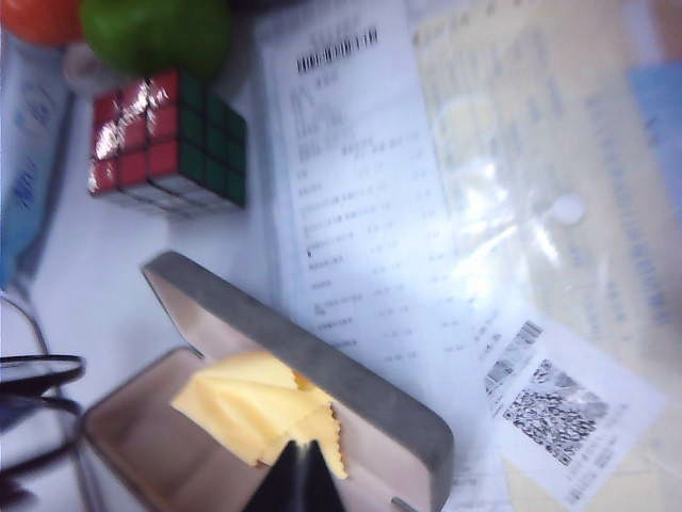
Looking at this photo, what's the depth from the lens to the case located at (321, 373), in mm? Depth: 185 millimeters.
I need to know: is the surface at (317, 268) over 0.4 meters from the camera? No.
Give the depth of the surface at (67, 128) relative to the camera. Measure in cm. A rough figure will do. About 35 centimeters.
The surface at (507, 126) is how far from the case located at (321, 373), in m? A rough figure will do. Straight line: 0.14 meters.
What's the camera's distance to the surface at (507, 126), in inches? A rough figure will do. That's 9 inches.
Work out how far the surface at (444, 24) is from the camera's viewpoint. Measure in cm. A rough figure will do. Around 24 centimeters.
